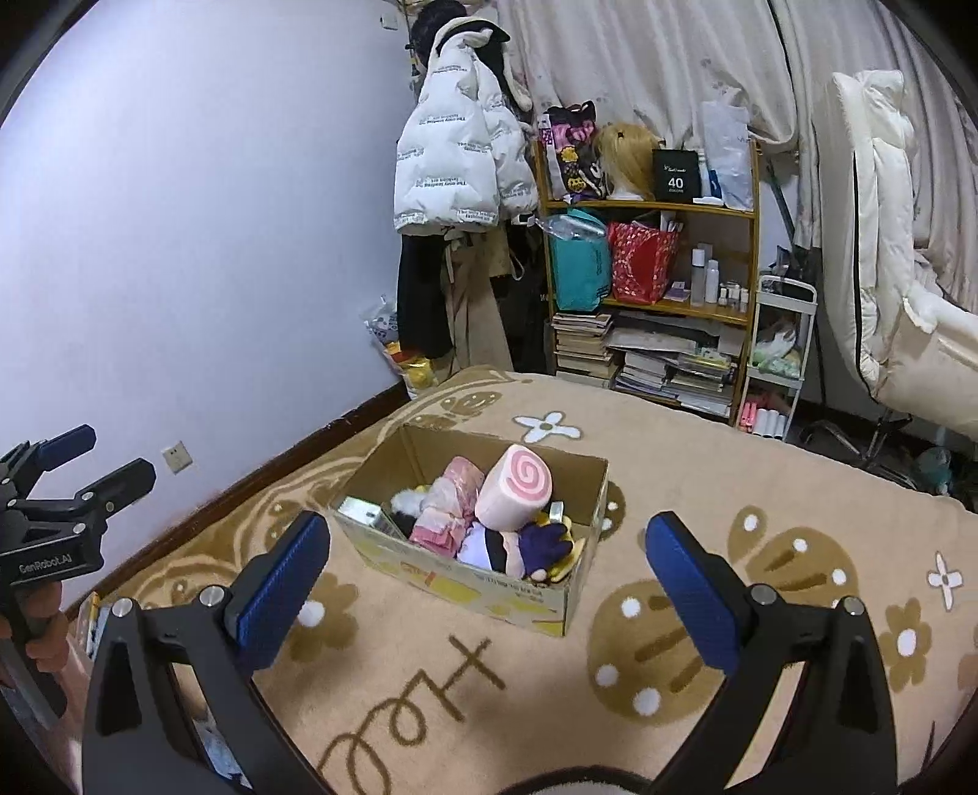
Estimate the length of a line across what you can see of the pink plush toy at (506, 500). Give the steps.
True span ≈ 8.4 cm
Opposite edges: (486, 527), (540, 459)
Span in the image = √((540 − 486)² + (527 − 459)²) = 87 px
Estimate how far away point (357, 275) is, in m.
1.309
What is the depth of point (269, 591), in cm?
6.9
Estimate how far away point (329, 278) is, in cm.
122.9
